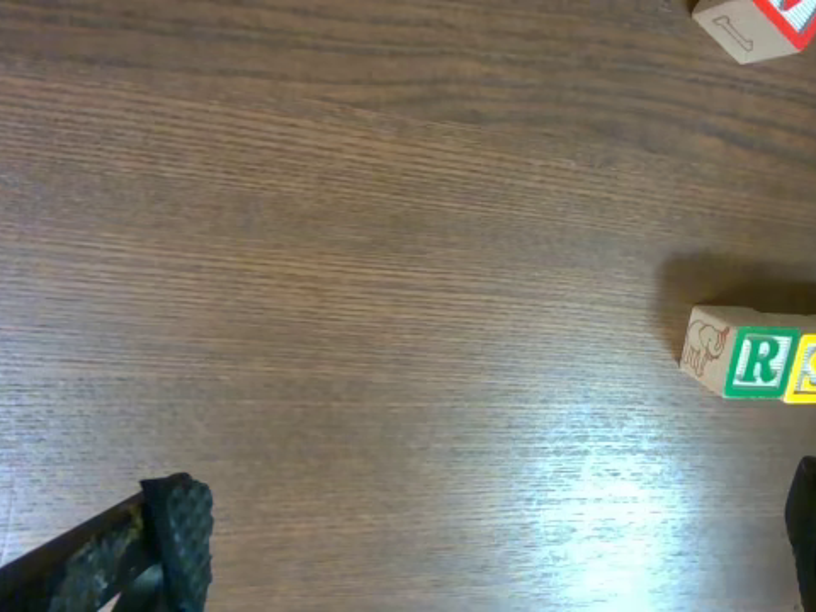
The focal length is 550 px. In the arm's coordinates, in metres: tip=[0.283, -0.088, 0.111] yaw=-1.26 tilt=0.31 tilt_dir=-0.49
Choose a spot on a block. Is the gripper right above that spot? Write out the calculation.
Block: at (762, 28)
Where the gripper would land: (406, 318)
Gap right in the image ≈ 0.121 m
Gap up in the image ≈ 0.105 m
Image right, in the arm's axes = (cos(yaw), sin(yaw)) = (cos(-1.26), sin(-1.26)) = (0.306, -0.952)
Image up, in the arm's axes = (-sin(yaw), cos(yaw)) = (0.952, 0.306)
Move = gap right * image right + gap up * image up = 0.121 * (0.306, -0.952) + 0.105 * (0.952, 0.306) = (0.137, -0.083) m
New position = tip + move = (0.283, -0.088) + (0.137, -0.083) = (0.420, -0.171) m
Length of the move = sqrt(0.137^2 + (-0.083)^2) = 0.160 m
Lined up (within 0.02 m)? 0.160 >= 0.02, so no
